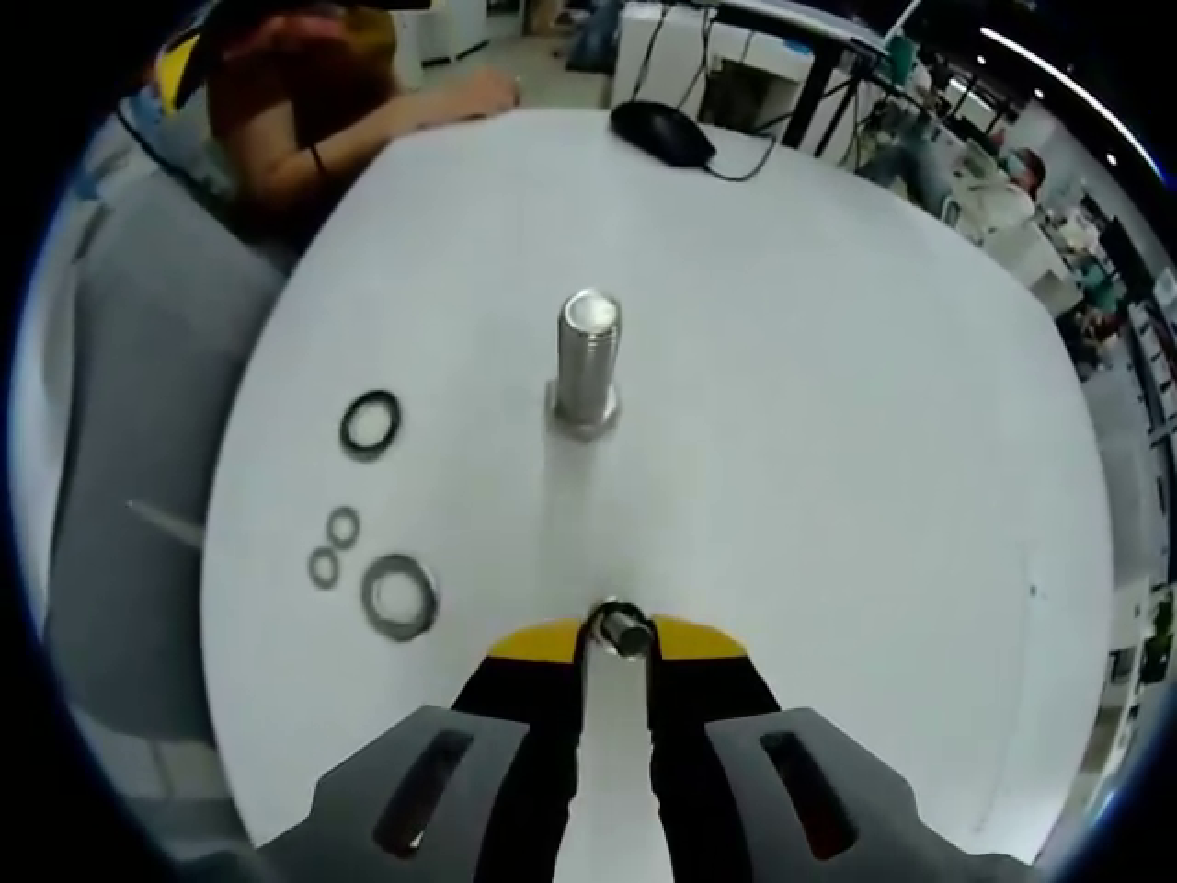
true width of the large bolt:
1.9 cm
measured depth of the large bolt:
13.1 cm
